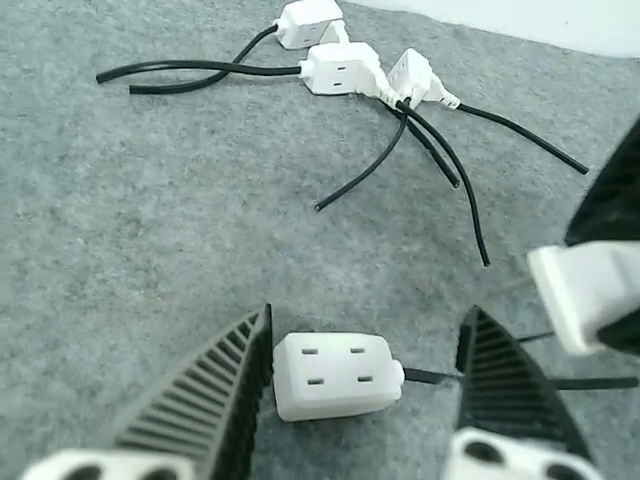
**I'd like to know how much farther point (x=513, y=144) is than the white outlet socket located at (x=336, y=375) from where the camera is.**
18.8 centimetres

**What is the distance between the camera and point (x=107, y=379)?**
16.4 centimetres

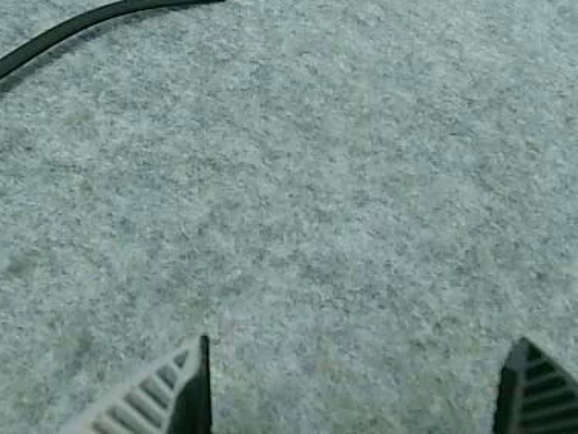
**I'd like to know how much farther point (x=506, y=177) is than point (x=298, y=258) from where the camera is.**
5.4 centimetres

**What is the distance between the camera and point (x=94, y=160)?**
21.1 centimetres

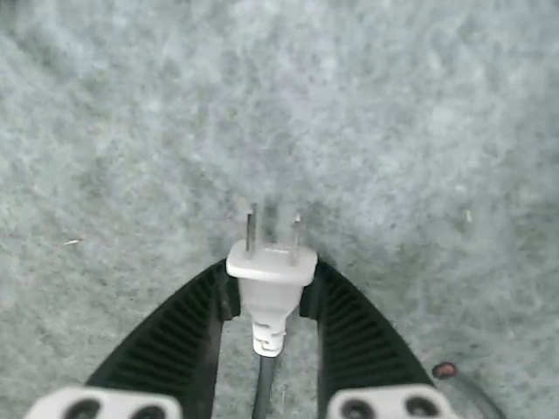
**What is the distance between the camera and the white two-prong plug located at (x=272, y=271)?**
10.6 centimetres

